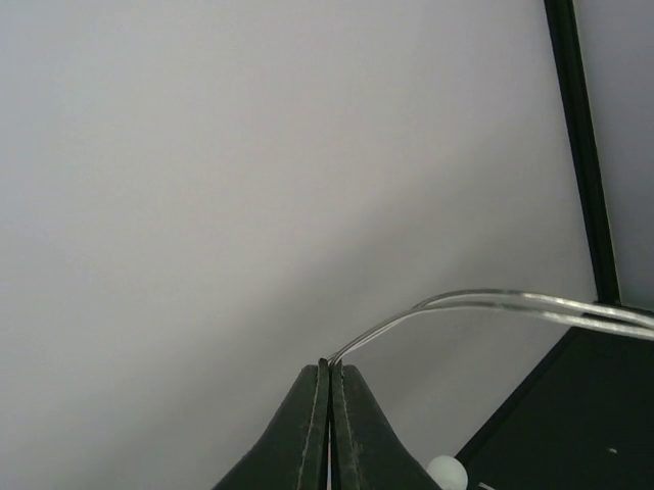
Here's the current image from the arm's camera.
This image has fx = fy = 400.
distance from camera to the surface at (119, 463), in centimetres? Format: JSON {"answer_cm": 38.1}
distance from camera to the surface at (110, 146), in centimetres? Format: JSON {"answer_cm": 34.6}
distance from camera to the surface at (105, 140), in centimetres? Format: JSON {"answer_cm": 34.4}
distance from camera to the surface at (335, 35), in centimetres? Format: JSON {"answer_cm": 44.5}
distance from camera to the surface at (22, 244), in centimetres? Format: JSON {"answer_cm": 32.3}
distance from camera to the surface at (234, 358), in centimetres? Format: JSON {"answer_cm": 42.8}
